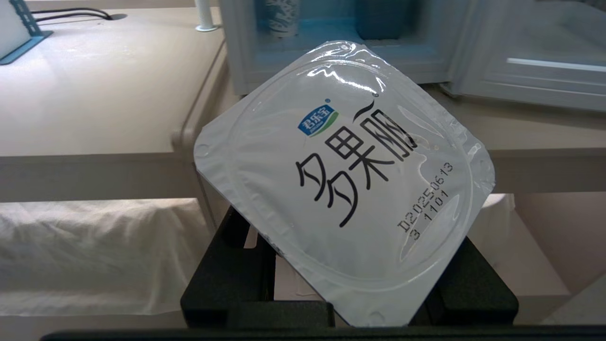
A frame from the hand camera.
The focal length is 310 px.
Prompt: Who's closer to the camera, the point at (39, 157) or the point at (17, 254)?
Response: the point at (39, 157)

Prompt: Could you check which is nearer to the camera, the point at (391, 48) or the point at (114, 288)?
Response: the point at (391, 48)

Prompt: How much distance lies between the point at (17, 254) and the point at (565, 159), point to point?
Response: about 115.4 cm

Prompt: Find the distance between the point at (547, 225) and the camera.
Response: about 84.3 cm

